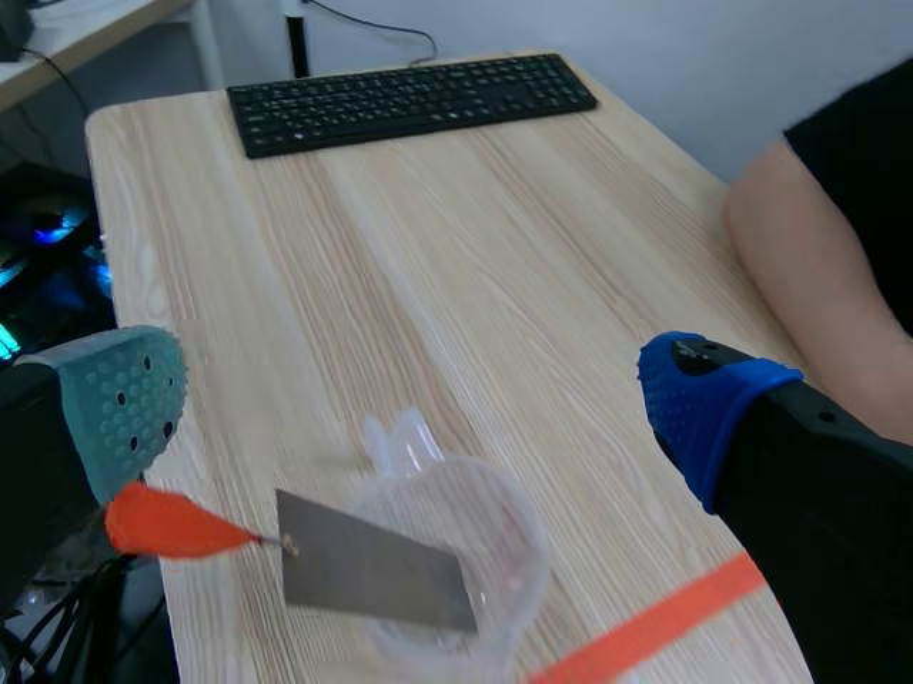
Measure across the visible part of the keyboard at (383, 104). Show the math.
True size ≈ 40.7 cm
Opposite edges: (235, 124), (579, 80)
Apparent size = √((579 - 235)² + (124 - 80)²) = 347 px
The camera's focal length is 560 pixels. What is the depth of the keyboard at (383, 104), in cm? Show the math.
Distance from the camera = focal length · true size / apparent size = 560 · 40.7 / 347 = 65.7 cm
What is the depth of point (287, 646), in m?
0.29
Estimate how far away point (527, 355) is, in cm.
42.7
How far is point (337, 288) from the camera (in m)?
0.45
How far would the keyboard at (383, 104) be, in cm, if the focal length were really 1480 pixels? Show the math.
Distance from the camera = focal length · true size / apparent size = 1480 · 40.7 / 347 = 173.6 cm
